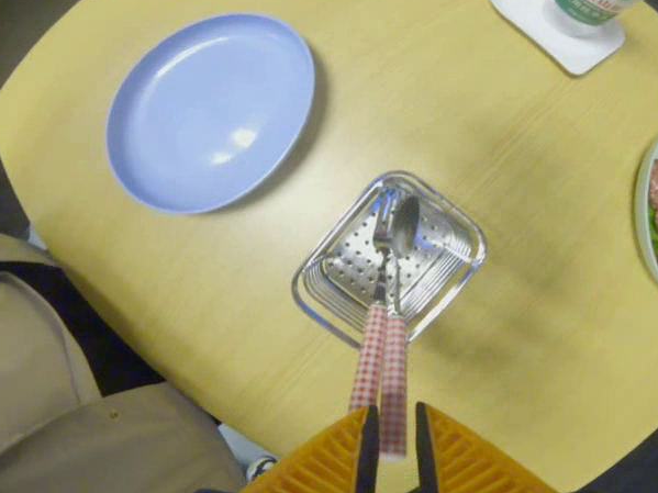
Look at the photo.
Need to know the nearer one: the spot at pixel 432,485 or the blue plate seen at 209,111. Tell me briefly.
Going with the spot at pixel 432,485.
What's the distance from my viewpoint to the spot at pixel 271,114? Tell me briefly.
Around 0.30 m.
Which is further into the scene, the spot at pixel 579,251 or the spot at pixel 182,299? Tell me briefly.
I think the spot at pixel 182,299.
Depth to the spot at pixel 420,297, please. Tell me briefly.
Somewhere near 0.31 m.
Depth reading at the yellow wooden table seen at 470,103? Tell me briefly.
Its depth is about 0.28 m.
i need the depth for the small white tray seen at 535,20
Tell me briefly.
0.25 m, roughly.
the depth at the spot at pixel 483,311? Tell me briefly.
The depth is 0.29 m.
